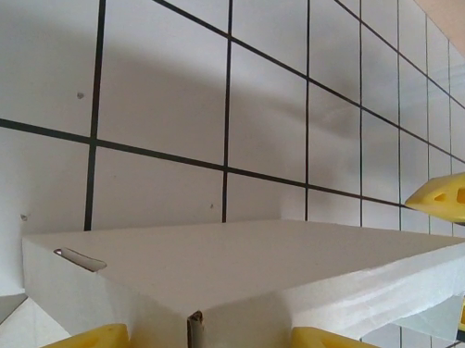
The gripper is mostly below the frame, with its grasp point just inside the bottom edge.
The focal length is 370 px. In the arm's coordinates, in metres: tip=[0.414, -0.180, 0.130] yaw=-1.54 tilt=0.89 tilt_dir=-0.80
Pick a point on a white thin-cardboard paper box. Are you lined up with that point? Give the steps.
White thin-cardboard paper box: pixel (210, 297)
Spot straight below the gripper: (209, 342)
Gap right in the picture ≈ -0.007 m
Gap up in the picture ≈ 0.013 m
Picture right, in the arm's axes = (cos(yaw), sin(yaw)) = (cos(-1.54), sin(-1.54)) = (0.031, -1.000)
Picture up, in the arm's axes = (-sin(yaw), cos(yaw)) = (1.000, 0.031)
Move = gap right · picture right + gap up · picture up = -0.007 · (0.031, -1.000) + 0.013 · (1.000, 0.031) = (0.013, 0.007) m
New position = tip + move = (0.414, -0.180) + (0.013, 0.007) = (0.427, -0.173) m
Distance to move = √(0.013² + 0.007²) = 0.015 m
Lined up (within 0.02 m)? 0.015 < 0.02, so yes
